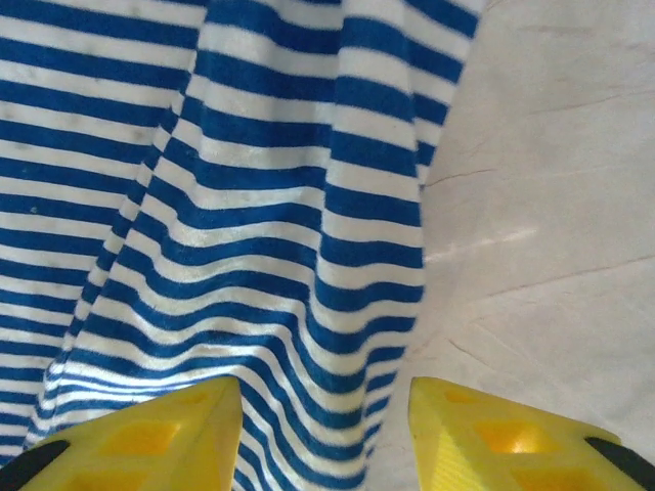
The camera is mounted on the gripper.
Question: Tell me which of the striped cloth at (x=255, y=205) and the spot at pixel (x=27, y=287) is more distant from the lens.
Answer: The spot at pixel (x=27, y=287)

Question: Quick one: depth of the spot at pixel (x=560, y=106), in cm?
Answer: 10.1 cm

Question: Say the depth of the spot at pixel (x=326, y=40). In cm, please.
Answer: 8.6 cm

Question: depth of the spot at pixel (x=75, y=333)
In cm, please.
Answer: 11.2 cm

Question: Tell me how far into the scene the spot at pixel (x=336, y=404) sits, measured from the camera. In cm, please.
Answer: 9.1 cm

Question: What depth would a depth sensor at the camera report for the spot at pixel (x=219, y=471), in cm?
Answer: 7.6 cm

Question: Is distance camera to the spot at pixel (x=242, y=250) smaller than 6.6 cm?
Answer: No

